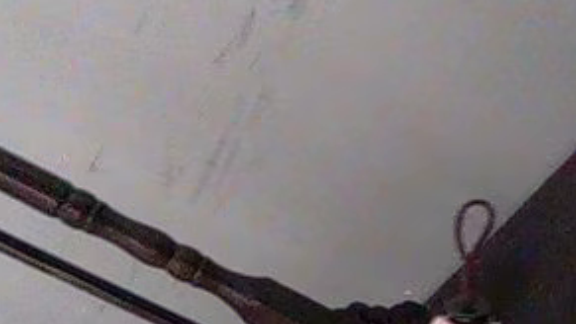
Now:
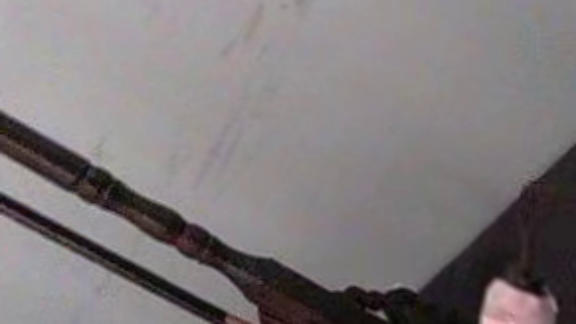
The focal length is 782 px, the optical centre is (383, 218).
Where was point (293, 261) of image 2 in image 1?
[291, 279]
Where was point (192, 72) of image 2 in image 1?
[183, 82]
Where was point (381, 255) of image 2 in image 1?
[385, 264]
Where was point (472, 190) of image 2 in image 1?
[476, 194]
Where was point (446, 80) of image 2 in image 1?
[446, 81]
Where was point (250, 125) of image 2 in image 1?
[245, 135]
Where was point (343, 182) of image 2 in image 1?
[343, 190]
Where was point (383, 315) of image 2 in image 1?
out of view
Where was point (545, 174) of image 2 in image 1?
[552, 175]
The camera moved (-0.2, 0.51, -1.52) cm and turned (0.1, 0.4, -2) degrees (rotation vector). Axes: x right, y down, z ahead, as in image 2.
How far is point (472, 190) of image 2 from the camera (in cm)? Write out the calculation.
Match in image 1: (476, 194)
Lens distortion: small
Corrected for the turn = (476, 194) rotated by (-0.1, -0.4, 2) degrees = (471, 199)
Parallax in y = 199 - 190 = 9 px, too small to triangulate
Depth: about 46.9 cm
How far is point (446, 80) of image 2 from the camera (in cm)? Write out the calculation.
Match in image 1: (446, 81)
Lens distortion: small
Corrected for the turn = (446, 81) rotated by (-0.1, -0.4, 2) degrees = (445, 85)
Parallax in y = 85 - 80 = 5 px, too small to triangulate
Depth: about 42.4 cm
